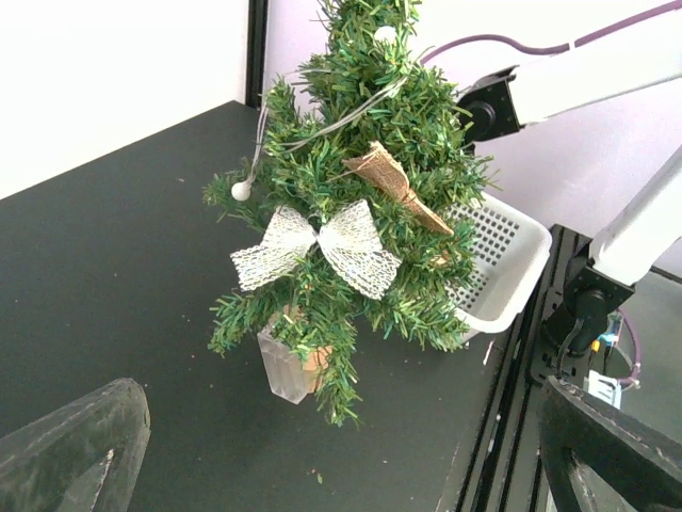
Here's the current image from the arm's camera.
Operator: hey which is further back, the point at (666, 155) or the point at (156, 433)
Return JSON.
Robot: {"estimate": "point at (666, 155)"}
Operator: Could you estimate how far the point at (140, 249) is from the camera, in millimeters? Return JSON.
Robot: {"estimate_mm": 579}
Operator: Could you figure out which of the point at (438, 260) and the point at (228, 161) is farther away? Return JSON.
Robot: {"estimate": "point at (228, 161)"}
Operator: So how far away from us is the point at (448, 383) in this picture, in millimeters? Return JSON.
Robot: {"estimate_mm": 517}
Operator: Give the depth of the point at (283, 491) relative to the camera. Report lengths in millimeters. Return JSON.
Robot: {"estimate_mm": 395}
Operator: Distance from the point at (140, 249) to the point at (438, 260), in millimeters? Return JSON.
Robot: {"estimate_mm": 443}
